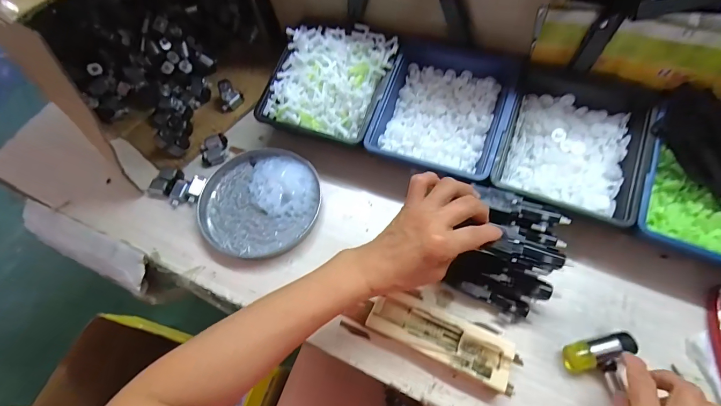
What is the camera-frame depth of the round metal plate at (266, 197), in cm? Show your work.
Opposite edges: (197, 203), (321, 203)
Actual span parallel to the image plane ≈ 15.1 cm
Span in pixels = 321 - 197 = 124 px
Focal length ≈ 360 px
Depth = focal length · actual span / span in pixels = 360 · 15.1 / 124 = 43.8 cm
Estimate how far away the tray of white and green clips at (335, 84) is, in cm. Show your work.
Opposite edges: (355, 24), (314, 134)
Actual span parallel to the image plane ≈ 14.9 cm
Span in pixels = √((355 - 314)² + (134 - 24)²) = 117 px
Depth = focal length · actual span / span in pixels = 360 · 14.9 / 117 = 45.8 cm
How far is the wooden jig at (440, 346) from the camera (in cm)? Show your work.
Opposite edges: (373, 300), (510, 368)
Actual span parallel to the image plane ≈ 15.1 cm
Span in pixels = √((510 - 373)² + (368 - 300)²) = 153 px
Depth = focal length · actual span / span in pixels = 360 · 15.1 / 153 = 35.5 cm
